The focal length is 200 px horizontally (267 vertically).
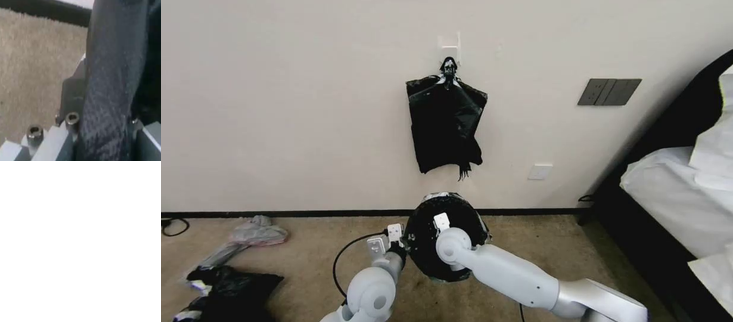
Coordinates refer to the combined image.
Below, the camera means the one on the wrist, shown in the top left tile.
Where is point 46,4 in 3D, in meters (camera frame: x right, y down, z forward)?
(-0.092, -0.152, 0.521)

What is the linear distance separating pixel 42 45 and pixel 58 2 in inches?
3.86

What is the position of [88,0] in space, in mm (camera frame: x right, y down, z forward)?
(22, -161, 531)

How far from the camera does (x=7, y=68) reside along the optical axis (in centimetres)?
46.4

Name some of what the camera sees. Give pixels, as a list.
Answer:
- bag [113,79]

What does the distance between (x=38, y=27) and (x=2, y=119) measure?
0.680 feet

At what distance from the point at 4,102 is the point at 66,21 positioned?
0.244 m

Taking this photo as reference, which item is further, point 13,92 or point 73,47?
point 73,47

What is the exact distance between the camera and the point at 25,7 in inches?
20.53

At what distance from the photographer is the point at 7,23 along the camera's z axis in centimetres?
50.5

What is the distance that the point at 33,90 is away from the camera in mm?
467

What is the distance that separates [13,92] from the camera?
449 mm

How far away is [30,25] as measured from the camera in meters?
0.527

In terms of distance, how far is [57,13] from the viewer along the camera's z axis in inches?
21.41

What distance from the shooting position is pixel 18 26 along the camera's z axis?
51.2 centimetres

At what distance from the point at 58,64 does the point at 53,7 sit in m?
0.117
